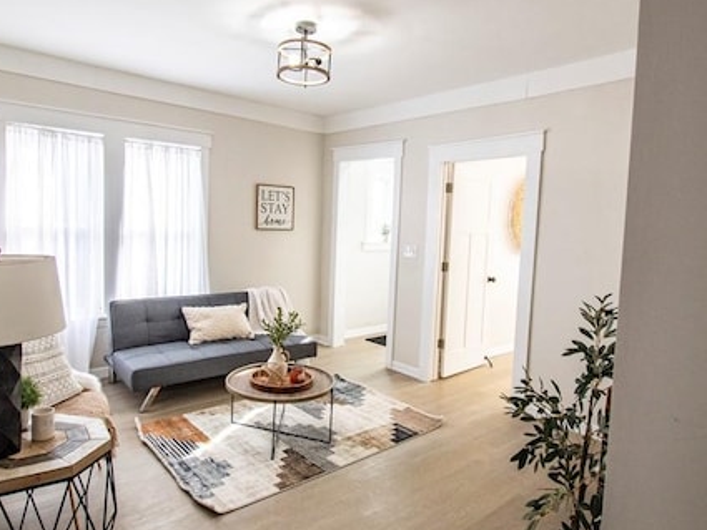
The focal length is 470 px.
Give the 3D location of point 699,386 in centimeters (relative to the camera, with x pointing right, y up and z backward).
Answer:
(45, -16, -65)

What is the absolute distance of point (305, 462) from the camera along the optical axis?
2.80 metres

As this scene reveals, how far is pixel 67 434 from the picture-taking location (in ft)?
5.83

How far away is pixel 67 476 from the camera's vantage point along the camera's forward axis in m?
1.56

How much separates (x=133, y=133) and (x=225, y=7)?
187cm

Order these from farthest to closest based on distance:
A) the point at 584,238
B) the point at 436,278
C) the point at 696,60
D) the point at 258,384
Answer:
the point at 436,278 → the point at 584,238 → the point at 258,384 → the point at 696,60

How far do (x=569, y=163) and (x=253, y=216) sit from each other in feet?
9.64

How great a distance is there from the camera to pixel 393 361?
15.6 feet

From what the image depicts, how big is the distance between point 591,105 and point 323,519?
312 cm

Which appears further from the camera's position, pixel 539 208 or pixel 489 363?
pixel 489 363

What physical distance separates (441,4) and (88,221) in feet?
10.0

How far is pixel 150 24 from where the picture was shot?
272 cm

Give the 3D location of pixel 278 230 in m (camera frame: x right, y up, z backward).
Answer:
(-0.83, 0.38, -5.09)

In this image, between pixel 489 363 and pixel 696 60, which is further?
pixel 489 363

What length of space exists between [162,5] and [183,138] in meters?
1.84

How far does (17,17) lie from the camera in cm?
266

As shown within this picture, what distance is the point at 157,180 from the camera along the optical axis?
4.07m

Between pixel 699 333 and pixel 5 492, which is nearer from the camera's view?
pixel 699 333

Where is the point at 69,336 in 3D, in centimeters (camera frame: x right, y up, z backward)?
(-230, -58, -364)

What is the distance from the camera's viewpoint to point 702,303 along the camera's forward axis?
647 mm

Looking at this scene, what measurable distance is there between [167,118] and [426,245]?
2.61 m

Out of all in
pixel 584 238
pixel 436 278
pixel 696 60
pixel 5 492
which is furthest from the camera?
pixel 436 278

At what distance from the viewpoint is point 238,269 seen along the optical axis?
189 inches
